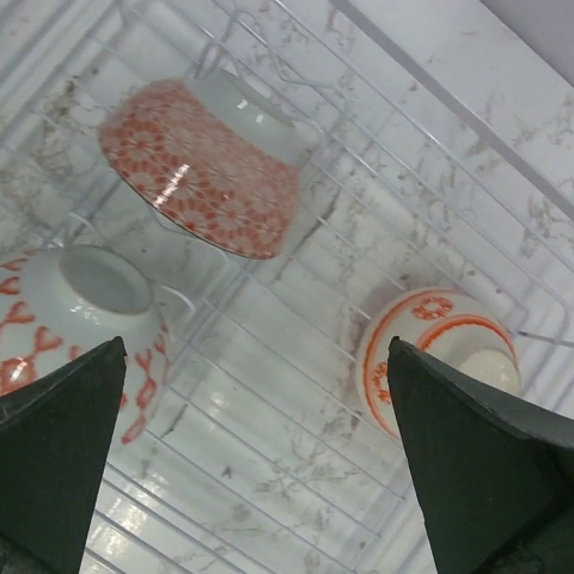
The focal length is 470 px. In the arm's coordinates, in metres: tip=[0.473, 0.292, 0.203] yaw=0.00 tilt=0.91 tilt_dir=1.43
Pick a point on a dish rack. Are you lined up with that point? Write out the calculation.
Dish rack: at (261, 471)
Spot straight below the gripper: (213, 326)
Error right in the picture: about 0.034 m
Error up in the picture: about -0.106 m
Picture right, in the arm's axes = (cos(yaw), sin(yaw)) = (cos(0.00), sin(0.00)) = (1.000, 0.000)
Picture up, in the arm's axes = (-sin(yaw), cos(yaw)) = (0.000, 1.000)
Move = error right * picture right + error up * picture up = 0.034 * (1.000, 0.000) + (-0.106) * (0.000, 1.000) = (0.034, -0.106) m
Goal = tip + move = (0.473, 0.292) + (0.034, -0.106) = (0.507, 0.186) m
Length of the move = sqrt(0.034^2 + (-0.106)^2) = 0.111 m
Lined up (within 0.02 m)? 0.111 >= 0.02, so no
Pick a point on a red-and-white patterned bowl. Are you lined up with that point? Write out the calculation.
Red-and-white patterned bowl: at (41, 305)
Spot straight below the gripper: (213, 326)
Error right in the picture: about -0.082 m
Error up in the picture: about 0.016 m
Picture right, in the arm's axes = (cos(yaw), sin(yaw)) = (cos(0.00), sin(0.00)) = (1.000, 0.000)
Picture up, in the arm's axes = (-sin(yaw), cos(yaw)) = (0.000, 1.000)
Move = error right * picture right + error up * picture up = -0.082 * (1.000, 0.000) + 0.016 * (0.000, 1.000) = (-0.082, 0.016) m
Goal = tip + move = (0.473, 0.292) + (-0.082, 0.016) = (0.391, 0.308) m
Length of the move = sqrt((-0.082)^2 + 0.016^2) = 0.084 m
Lined up (within 0.02 m)? 0.084 >= 0.02, so no
